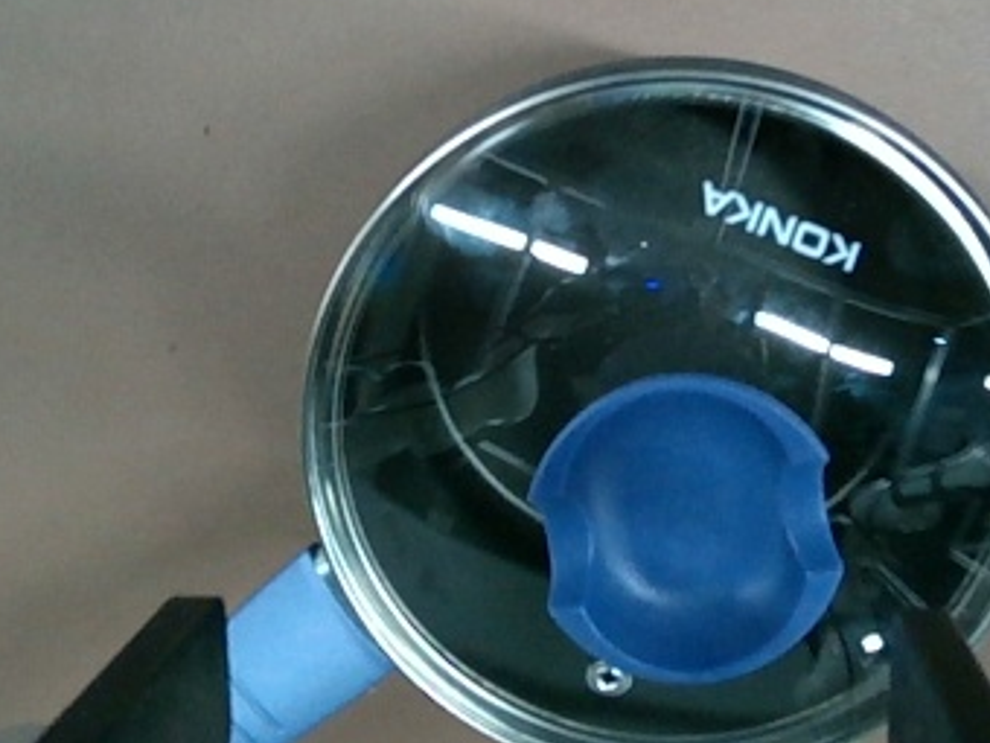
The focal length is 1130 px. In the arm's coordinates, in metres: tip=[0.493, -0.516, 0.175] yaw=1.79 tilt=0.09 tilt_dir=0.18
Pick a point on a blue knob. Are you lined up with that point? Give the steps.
Blue knob: at (679, 528)
Where the gripper would land: (577, 535)
Offset right in the picture ≈ 0.018 m
Offset up in the picture ≈ 0.000 m
Picture right, in the arm's axes = (cos(yaw), sin(yaw)) = (cos(1.79), sin(1.79)) = (-0.217, 0.976)
Picture up, in the arm's axes = (-sin(yaw), cos(yaw)) = (-0.976, -0.217)
Move = offset right × picture right + offset up × picture up = 0.018 × (-0.217, 0.976) + 0.000 × (-0.976, -0.217) = (-0.004, 0.018) m
Target = tip + move = (0.493, -0.516) + (-0.004, 0.018) = (0.489, -0.498) m
Distance to move = √((-0.004)² + 0.018²) = 0.018 m
Lined up (within 0.02 m)? 0.018 < 0.02, so yes
